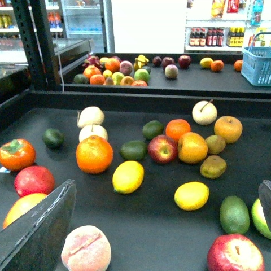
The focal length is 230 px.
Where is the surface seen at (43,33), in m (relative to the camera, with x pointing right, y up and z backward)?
(-0.446, 0.497, -1.118)

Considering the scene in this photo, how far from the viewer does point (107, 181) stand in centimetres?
62.5

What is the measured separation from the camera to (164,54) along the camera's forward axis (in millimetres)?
1975

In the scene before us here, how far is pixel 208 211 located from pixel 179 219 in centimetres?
7.3

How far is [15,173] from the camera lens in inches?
26.21

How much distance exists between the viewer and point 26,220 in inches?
2.91

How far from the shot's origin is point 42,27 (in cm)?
110.5

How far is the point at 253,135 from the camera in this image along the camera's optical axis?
78.6cm

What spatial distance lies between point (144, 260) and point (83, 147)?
329 mm

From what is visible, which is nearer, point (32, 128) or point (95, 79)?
point (32, 128)

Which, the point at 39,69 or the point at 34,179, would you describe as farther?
the point at 39,69

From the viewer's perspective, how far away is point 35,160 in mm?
721

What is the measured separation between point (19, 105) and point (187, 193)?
2.668 ft

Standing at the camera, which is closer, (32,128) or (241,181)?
(241,181)

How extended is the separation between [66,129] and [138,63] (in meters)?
1.086

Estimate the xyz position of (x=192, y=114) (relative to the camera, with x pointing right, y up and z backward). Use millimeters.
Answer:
(232, 85, -898)

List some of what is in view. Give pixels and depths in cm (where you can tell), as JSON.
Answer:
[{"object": "lemon", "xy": [129, 176], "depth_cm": 56.9}, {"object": "shelf", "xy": [192, 101]}, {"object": "peach", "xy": [85, 248], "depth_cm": 36.5}, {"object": "avocado", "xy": [134, 149], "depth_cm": 68.4}]

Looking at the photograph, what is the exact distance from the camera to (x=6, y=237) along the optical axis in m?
0.067
